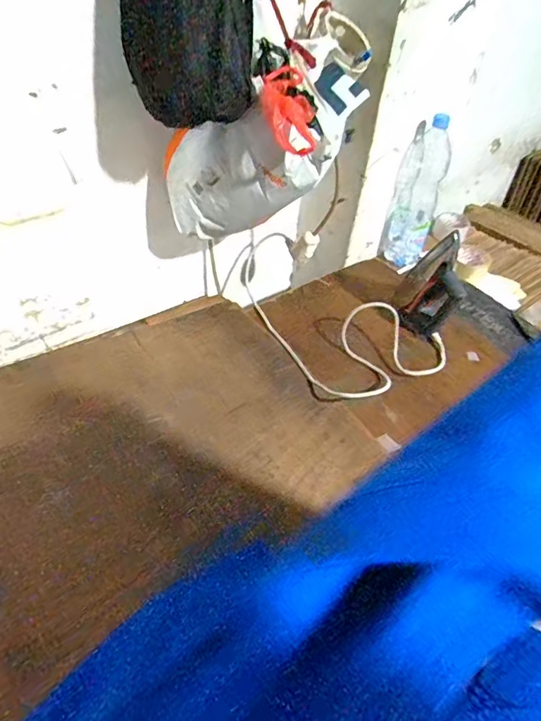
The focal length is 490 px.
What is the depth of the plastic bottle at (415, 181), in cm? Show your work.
Edges: (440, 113), (394, 265)
Real size: about 36.2 cm
Size in the image = sqrt((440 - 394)^2 + (265 - 113)^2) = 159 px
Depth = focal length * real size / size in the image = 490 * 36.2 / 159 = 111.6 cm
